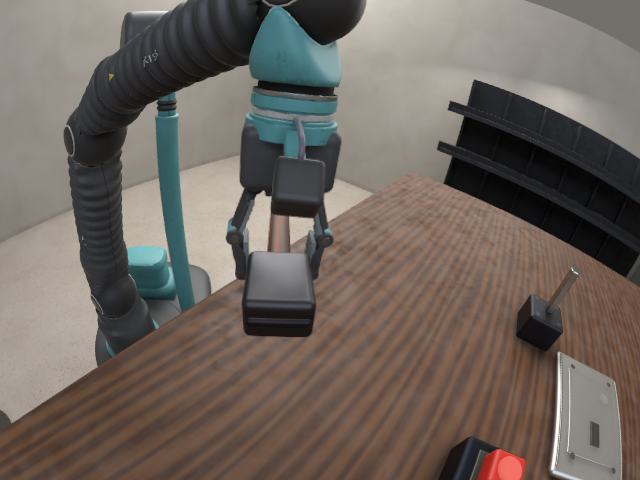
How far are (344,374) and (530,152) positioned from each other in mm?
1861

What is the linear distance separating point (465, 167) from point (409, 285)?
5.213 ft

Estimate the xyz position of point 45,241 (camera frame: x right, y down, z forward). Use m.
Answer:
(-2.017, 0.011, 1.486)

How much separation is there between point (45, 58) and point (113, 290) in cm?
213.4

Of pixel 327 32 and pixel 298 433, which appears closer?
pixel 327 32

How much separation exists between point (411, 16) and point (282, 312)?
2801 millimetres

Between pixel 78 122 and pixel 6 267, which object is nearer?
pixel 78 122

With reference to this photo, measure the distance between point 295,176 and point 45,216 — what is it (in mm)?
2719

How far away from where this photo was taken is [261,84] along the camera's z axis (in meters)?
0.178

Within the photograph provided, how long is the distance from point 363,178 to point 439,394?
273.8 cm

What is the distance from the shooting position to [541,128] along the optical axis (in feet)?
4.414

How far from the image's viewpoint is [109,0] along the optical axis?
1281 millimetres

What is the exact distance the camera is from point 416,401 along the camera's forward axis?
331 mm

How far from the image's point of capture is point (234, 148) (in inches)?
127.52

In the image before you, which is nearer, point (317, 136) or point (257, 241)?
point (317, 136)

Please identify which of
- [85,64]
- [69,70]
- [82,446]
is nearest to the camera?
[82,446]

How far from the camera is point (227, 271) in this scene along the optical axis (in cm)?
163.3

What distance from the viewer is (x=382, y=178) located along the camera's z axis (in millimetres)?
2810

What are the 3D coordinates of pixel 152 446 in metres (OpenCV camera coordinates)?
(-0.182, 0.225, 0.226)

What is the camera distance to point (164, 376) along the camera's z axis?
305 millimetres

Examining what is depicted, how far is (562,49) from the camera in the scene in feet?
4.515

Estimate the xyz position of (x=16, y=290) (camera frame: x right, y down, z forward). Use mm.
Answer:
(-1851, 308, 1079)

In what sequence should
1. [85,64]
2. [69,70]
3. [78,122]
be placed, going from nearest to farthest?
1. [78,122]
2. [69,70]
3. [85,64]
